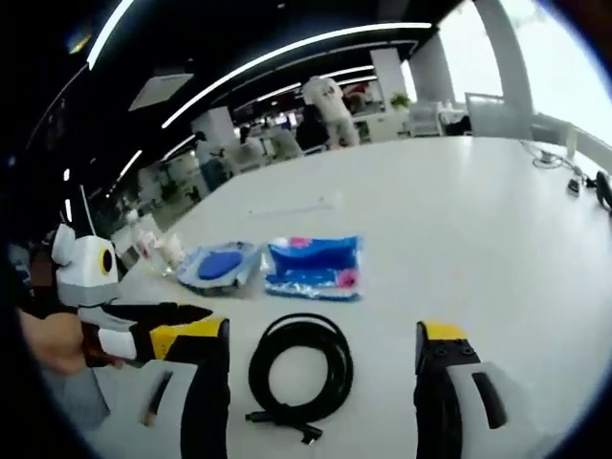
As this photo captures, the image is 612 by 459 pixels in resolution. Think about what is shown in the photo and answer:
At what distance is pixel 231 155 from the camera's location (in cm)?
290.1

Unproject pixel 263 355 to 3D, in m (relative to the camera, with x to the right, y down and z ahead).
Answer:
(-0.056, 0.122, 0.174)

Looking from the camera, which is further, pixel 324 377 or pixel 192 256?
pixel 192 256

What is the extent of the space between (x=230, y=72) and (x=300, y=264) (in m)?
4.554

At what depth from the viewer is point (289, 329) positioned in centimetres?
19.3

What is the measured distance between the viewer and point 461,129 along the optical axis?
1.587m

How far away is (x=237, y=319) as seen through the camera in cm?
22.8

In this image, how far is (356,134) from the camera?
2510mm

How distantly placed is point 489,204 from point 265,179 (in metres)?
0.780

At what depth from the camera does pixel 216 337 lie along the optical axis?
0.084 m

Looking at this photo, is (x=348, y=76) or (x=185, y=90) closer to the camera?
(x=185, y=90)

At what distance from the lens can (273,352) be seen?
0.177 meters

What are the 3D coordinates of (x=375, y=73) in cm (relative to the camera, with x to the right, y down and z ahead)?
(144.4, -411.1, 380.2)

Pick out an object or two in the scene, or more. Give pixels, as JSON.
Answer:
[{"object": "cable", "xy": [301, 367]}]

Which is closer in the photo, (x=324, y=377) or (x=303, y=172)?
(x=324, y=377)

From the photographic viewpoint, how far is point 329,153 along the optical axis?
889 millimetres

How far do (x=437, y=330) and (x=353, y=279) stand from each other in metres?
0.147

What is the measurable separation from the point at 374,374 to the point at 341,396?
0.034m
